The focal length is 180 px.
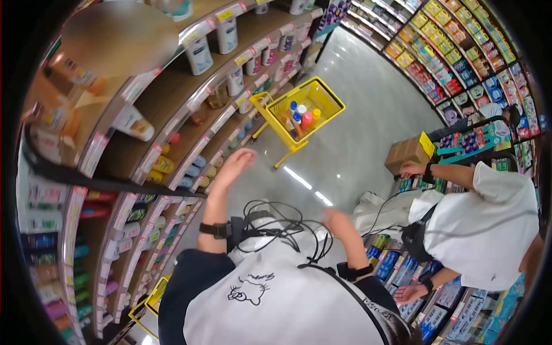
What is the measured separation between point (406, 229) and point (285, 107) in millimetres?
923

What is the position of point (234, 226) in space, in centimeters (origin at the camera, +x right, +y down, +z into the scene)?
(-12.4, 11.6, 42.2)

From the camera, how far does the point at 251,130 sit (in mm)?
1307

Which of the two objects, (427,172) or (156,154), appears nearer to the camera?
(156,154)

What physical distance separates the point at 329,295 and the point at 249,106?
39.17 inches

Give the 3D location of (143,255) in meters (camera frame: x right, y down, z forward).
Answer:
(-0.924, 0.493, 0.820)

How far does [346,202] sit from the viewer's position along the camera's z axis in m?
1.526

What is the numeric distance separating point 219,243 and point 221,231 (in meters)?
0.028

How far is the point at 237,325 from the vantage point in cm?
12.9

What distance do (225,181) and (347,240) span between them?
1.088 ft

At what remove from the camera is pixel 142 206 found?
559 millimetres

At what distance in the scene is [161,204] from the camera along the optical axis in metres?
0.646

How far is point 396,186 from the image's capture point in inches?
62.17

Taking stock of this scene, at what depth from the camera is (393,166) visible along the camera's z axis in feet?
4.629

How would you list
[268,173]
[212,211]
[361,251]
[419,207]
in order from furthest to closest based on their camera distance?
1. [268,173]
2. [419,207]
3. [361,251]
4. [212,211]

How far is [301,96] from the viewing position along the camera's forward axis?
1.038 metres

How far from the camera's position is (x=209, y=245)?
338mm

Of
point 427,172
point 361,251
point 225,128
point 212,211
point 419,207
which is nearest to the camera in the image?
point 212,211

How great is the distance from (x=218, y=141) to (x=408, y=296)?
4.108ft

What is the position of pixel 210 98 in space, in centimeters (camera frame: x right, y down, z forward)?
(-29.8, -33.5, 62.4)

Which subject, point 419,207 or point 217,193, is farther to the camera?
point 419,207

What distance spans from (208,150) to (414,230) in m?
1.084
